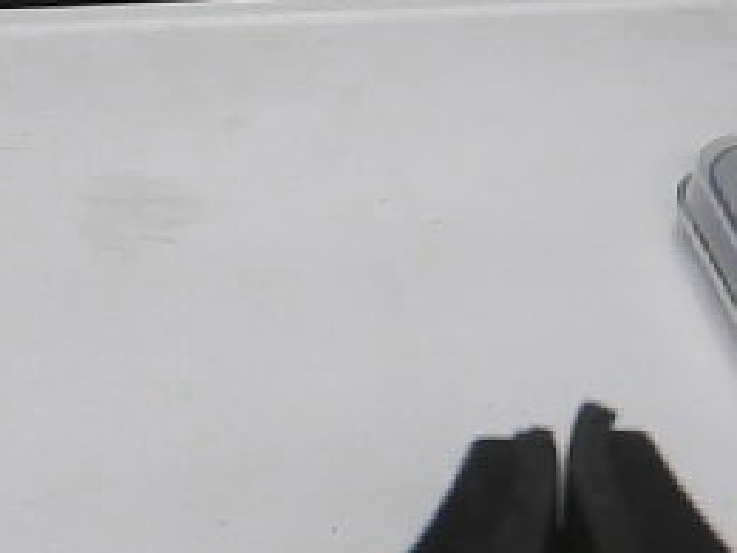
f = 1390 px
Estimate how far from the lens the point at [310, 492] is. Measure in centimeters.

41.3

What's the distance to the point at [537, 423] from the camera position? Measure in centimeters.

43.6

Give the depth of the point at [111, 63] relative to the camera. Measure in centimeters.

56.1

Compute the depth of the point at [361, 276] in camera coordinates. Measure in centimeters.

47.8

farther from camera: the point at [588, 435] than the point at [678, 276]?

No.

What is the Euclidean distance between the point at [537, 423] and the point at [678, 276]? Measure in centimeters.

8.5

